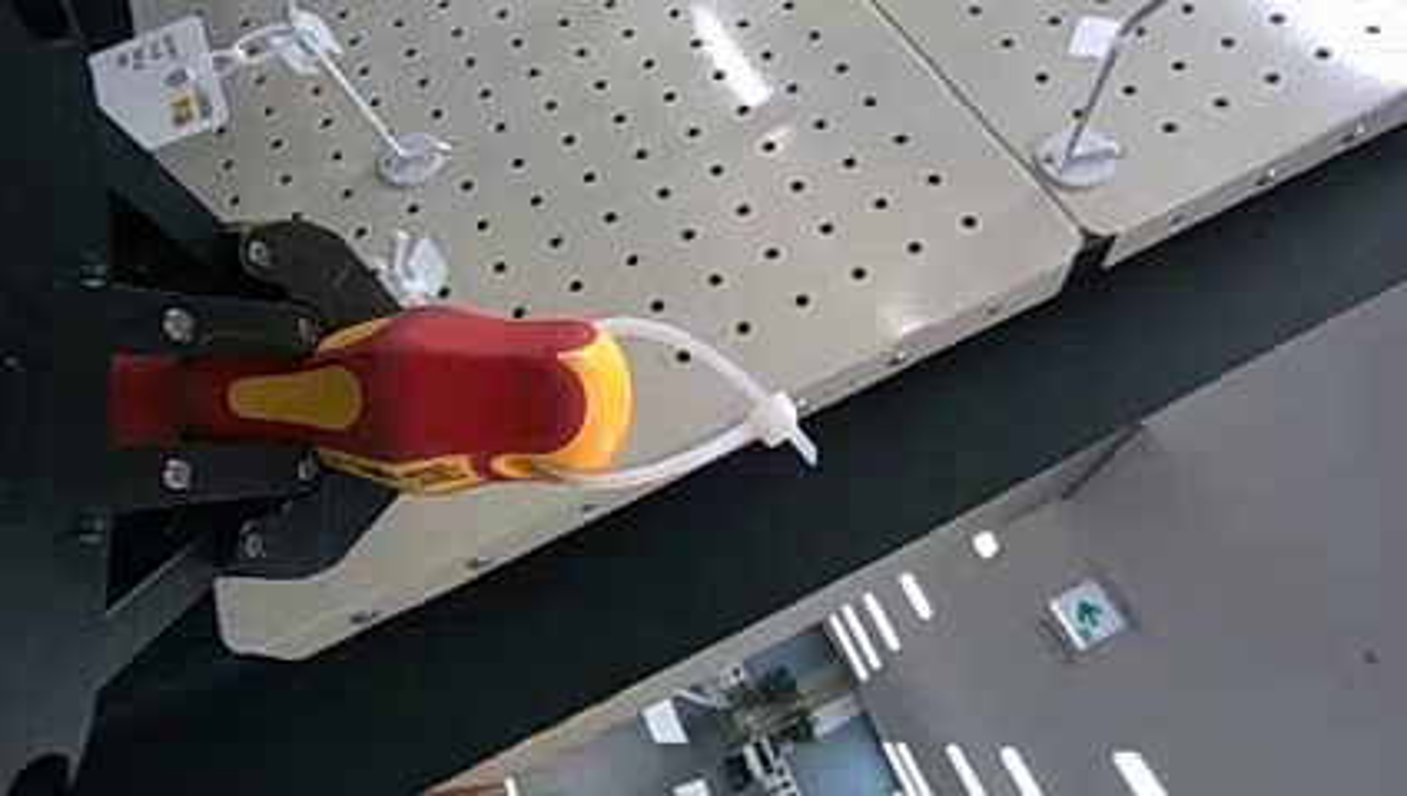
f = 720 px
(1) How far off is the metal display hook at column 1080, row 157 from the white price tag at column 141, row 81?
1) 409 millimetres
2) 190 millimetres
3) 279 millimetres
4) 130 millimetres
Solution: 1)
